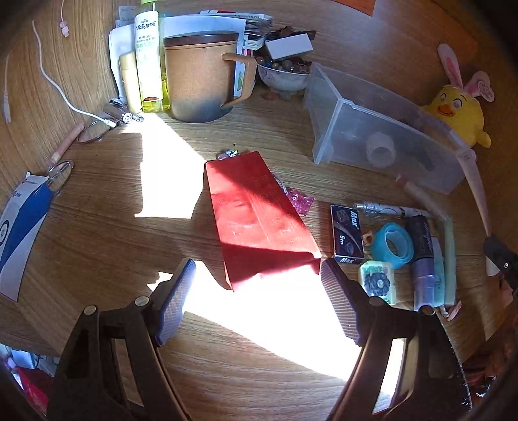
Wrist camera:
Q1. I need the image direction: is the red pouch near 265,239 up or down from the brown mug near 200,66 in this shot?
[A] down
[B] up
A1. [A] down

Q2. Is the red pouch near 265,239 less broad than 3 inches?
[A] No
[B] Yes
A2. [B] Yes

